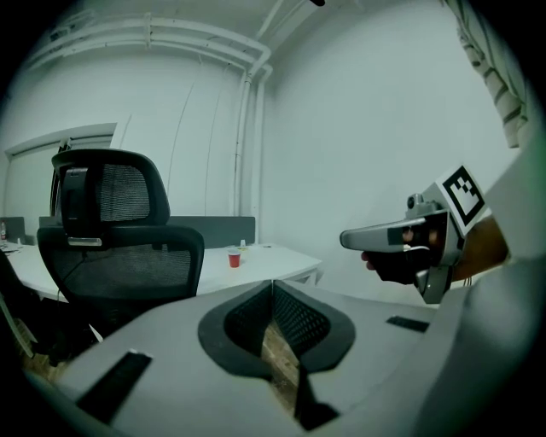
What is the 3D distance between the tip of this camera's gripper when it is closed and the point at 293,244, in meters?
1.009

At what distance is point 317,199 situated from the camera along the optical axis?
2.932ft

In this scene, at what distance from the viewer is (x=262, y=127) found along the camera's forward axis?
47.55 inches

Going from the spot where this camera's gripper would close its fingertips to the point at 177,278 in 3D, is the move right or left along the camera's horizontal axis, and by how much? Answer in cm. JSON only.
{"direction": "left", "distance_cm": 26.2}

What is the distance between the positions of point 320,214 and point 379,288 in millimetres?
584

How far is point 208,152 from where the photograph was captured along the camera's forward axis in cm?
98.9

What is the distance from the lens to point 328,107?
0.763 metres

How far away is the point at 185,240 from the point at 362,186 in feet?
2.731

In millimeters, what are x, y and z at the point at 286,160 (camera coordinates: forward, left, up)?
(1164, -121, 551)

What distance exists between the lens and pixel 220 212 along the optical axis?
106.9 centimetres

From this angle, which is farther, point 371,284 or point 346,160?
point 346,160

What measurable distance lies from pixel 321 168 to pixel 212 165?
888 mm

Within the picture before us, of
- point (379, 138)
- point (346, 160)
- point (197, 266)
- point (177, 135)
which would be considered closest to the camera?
point (197, 266)

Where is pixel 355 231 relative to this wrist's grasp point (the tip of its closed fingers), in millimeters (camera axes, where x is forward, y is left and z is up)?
(41, -98, 36)

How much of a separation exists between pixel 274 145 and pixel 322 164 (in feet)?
2.391

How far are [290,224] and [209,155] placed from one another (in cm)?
93.8

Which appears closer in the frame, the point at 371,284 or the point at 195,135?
the point at 371,284

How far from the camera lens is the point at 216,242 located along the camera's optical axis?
94.6cm

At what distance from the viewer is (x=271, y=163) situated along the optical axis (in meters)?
1.329

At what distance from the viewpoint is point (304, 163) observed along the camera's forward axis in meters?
0.990

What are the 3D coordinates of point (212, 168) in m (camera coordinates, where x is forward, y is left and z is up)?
(1.019, 0.525, 0.435)

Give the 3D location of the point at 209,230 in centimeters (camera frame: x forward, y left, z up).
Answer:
(91.2, 48.2, -9.2)

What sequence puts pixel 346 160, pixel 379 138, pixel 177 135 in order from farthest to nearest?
pixel 177 135 > pixel 346 160 > pixel 379 138

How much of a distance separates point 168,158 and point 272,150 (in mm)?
1016

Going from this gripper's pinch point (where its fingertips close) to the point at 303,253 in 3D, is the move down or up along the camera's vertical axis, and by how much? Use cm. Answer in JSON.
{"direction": "down", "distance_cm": 22.3}

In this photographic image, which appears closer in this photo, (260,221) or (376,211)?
(376,211)

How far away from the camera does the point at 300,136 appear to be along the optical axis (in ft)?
3.329
